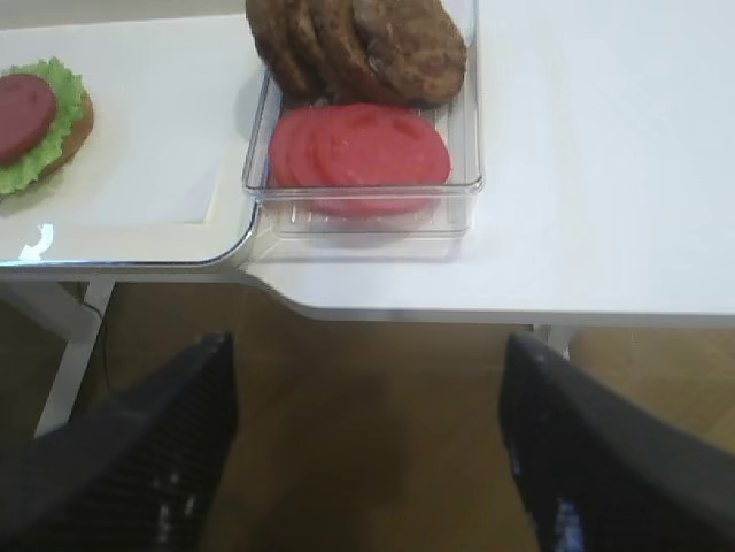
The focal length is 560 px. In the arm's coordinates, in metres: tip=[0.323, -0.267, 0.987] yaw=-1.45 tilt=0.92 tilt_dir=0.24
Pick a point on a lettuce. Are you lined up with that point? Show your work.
Lettuce: pixel (21, 173)
Going straight down, the gripper lands at: (424, 491)
Offset right in the picture ≈ -0.251 m
Offset up in the picture ≈ 0.196 m
Picture right, in the arm's axes = (cos(yaw), sin(yaw)) = (cos(-1.45), sin(-1.45)) = (0.121, -0.993)
Picture up, in the arm's axes = (-sin(yaw), cos(yaw)) = (0.993, 0.121)
Move = offset right · picture right + offset up · picture up = -0.251 · (0.121, -0.993) + 0.196 · (0.993, 0.121) = (0.164, 0.273) m
Goal = tip + move = (0.323, -0.267) + (0.164, 0.273) = (0.487, 0.006) m
Distance to move = √(0.164² + 0.273²) = 0.318 m
Lined up (within 0.02 m)? 0.318 ≥ 0.02, so no
